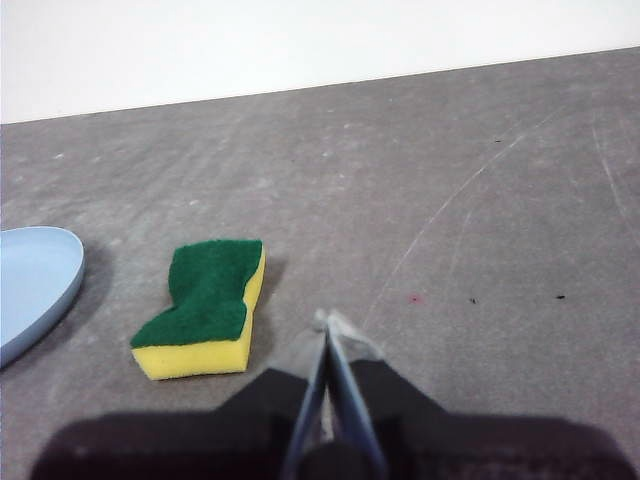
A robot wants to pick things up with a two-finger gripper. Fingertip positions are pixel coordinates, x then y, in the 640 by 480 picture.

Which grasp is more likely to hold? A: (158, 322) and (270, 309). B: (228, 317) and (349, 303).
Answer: A

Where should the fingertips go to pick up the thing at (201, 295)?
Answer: [[156, 311], [278, 293]]

